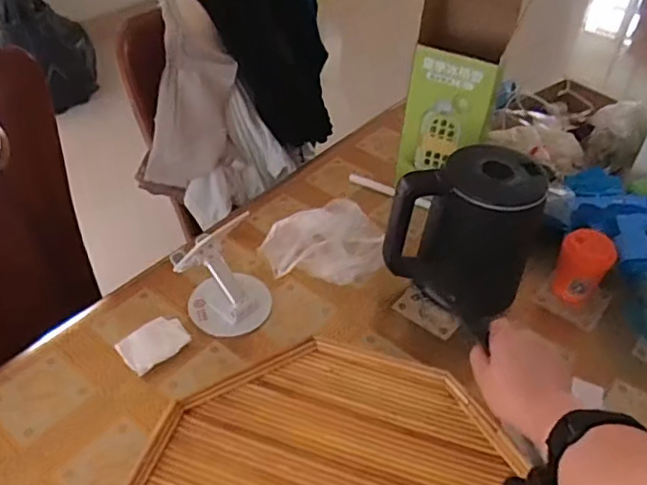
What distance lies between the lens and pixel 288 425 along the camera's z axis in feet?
1.850

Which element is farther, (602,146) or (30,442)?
(602,146)

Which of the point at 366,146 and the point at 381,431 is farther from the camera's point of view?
the point at 366,146

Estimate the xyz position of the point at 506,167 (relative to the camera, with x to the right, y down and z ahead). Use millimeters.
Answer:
(195, -80, 629)

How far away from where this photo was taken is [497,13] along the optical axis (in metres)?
0.677

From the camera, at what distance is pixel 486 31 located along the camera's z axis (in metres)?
0.690

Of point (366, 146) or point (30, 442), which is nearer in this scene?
point (30, 442)

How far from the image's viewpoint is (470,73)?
2.320 feet

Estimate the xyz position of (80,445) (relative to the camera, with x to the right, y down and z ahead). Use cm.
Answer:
(-23.3, 19.5, 56.5)

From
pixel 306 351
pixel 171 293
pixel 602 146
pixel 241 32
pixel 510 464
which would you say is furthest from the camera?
pixel 241 32

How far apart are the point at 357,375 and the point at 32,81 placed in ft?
2.144

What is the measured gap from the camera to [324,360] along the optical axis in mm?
611

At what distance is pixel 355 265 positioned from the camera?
69.9cm

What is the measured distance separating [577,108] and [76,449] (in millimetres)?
941

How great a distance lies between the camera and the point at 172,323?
655mm

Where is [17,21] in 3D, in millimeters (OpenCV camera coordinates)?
(-1194, -863, 2301)

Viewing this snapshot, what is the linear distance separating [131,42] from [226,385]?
57.7 cm

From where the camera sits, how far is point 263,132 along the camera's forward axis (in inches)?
42.60

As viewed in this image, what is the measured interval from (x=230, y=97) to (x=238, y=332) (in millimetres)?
502

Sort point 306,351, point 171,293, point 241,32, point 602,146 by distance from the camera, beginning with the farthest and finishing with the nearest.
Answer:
point 241,32
point 602,146
point 171,293
point 306,351

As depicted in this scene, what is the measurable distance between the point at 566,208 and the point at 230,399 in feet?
1.547

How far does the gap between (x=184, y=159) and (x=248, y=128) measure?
0.431 ft

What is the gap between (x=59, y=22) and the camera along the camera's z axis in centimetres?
235.8
